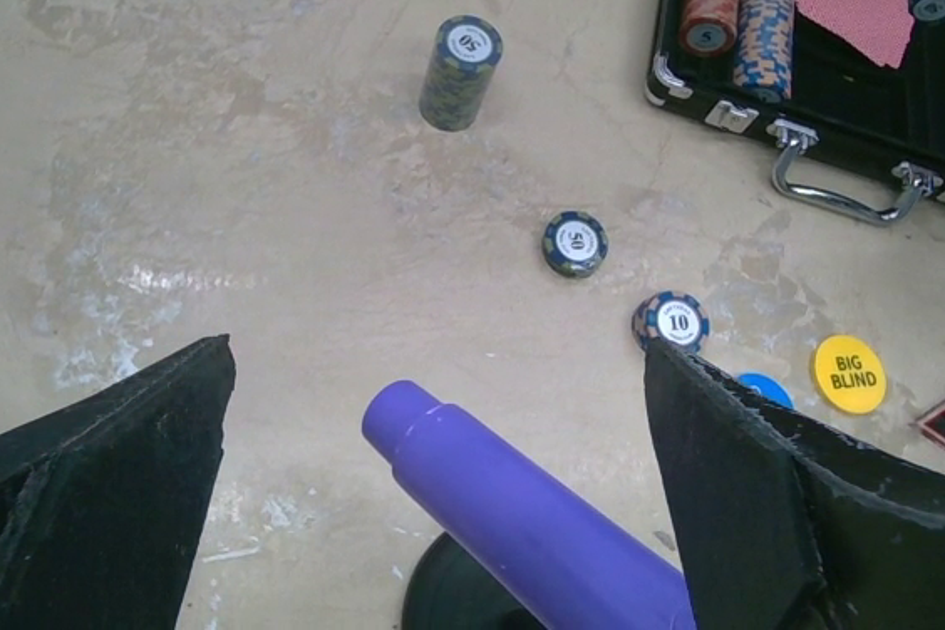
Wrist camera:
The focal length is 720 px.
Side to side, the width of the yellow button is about 5.1 centimeters.
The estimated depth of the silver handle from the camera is 48.2 centimeters.
